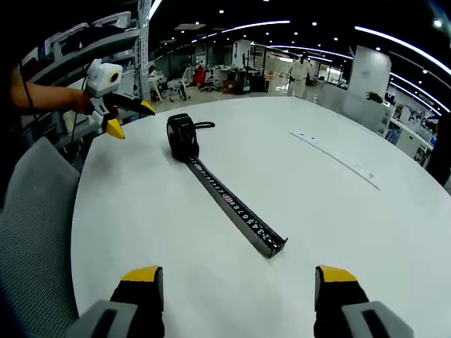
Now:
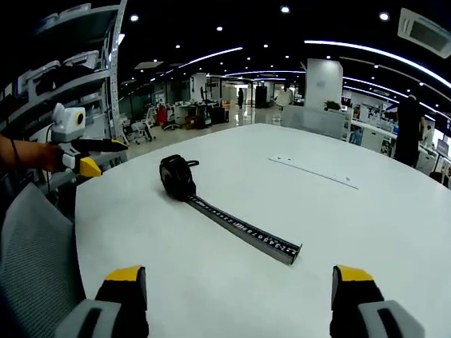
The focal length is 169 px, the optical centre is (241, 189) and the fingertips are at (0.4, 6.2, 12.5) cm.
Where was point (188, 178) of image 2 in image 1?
[191, 139]
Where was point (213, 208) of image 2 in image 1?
[209, 173]
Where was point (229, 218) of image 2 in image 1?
[220, 188]
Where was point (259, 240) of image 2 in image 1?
[243, 220]
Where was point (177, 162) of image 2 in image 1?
[182, 121]
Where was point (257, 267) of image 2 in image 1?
[231, 250]
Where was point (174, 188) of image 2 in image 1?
[175, 148]
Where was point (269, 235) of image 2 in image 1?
[255, 217]
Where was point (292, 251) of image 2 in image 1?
[274, 243]
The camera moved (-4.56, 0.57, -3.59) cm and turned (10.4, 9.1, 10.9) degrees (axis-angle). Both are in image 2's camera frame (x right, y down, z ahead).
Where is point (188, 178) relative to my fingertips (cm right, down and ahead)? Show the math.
Same point in image 1: (191, 139)
Lens distortion: small
Corrected for the turn = (191, 139) rotated by (-10.4, -9.1, -10.9) degrees = (156, 182)
Parallax in x = 156 - 188 = -32 px
Pixels from centre = 156 - 241 = -85 px
Depth = (focal length × move right - pixels from centre × move ahead) / parallax = (169 × (-4.56) - (-85) × (-3.59)) / (-32) = (-770.64 - 305.15) / (-32) = -1075.79 / (-32) = 33.6 cm
Right of the camera ≈ -10.9 cm
Down from the camera ≈ -2.2 cm
Offset = (right, down, depth) - fingertips = (-10.9, -2.2, 33.6) - (0.4, 6.2, 12.5) = (-11.3, -8.4, 21.1) cm
Would closing now pinch that exact spot? no
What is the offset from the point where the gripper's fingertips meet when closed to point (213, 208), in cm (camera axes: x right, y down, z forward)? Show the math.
Same point in image 1: (209, 173)
Lens distortion: small
Corrected for the turn = (209, 173) rotated by (-10.4, -9.1, -10.9) degrees = (180, 213)
Parallax in x = 180 - 213 = -33 px
Pixels from centre = 180 - 241 = -61 px
Depth = (focal length × move right - pixels from centre × move ahead) / parallax = (169 × (-4.56) - (-61) × (-3.59)) / (-33) = (-770.64 - 218.99) / (-33) = -989.63 / (-33) = 30.0 cm
Right of the camera = (x - centre x) × depth / focal length = (213 - 241) × 30.0 / 169 = -5.0 cm
Down from the camera = (y - centre y) × depth / focal length = (208 - 189) × 30.0 / 169 = 3.4 cm
Offset = (right, down, depth) - fingertips = (-5.0, 3.4, 30.0) - (0.4, 6.2, 12.5) = (-5.4, -2.8, 17.5) cm
Would closing now pinch that exact spot? no
